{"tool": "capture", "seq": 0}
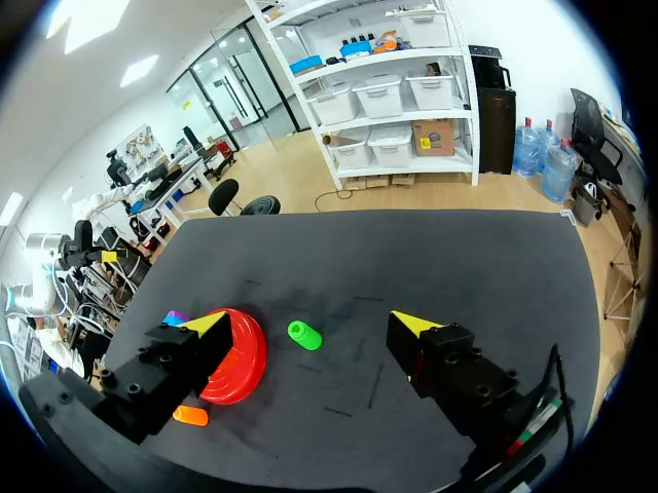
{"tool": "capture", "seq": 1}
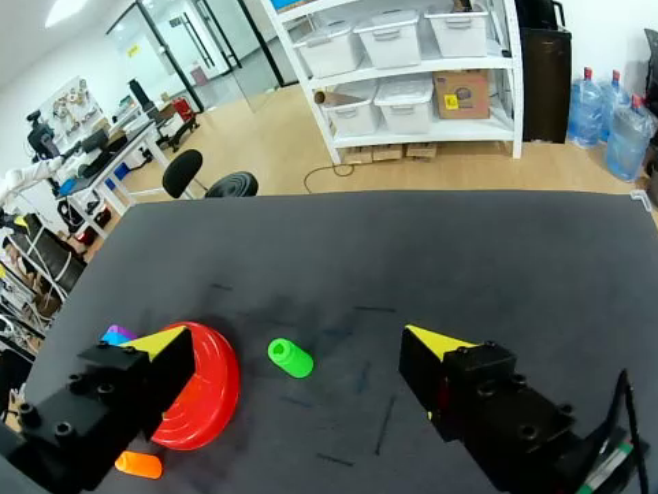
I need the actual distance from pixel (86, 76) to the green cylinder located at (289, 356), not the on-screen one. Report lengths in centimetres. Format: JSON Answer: {"answer_cm": 520.2}
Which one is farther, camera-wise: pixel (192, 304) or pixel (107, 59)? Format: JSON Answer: {"answer": "pixel (107, 59)"}
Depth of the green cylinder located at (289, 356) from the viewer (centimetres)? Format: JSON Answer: {"answer_cm": 24.4}
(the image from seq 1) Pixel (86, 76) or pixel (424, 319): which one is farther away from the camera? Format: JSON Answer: {"answer": "pixel (86, 76)"}
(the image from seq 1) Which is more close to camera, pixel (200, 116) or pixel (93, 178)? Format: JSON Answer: {"answer": "pixel (93, 178)"}
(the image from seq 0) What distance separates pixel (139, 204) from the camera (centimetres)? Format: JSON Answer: {"answer_cm": 169.9}
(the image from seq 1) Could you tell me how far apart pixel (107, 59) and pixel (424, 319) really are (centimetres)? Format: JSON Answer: {"answer_cm": 546.3}
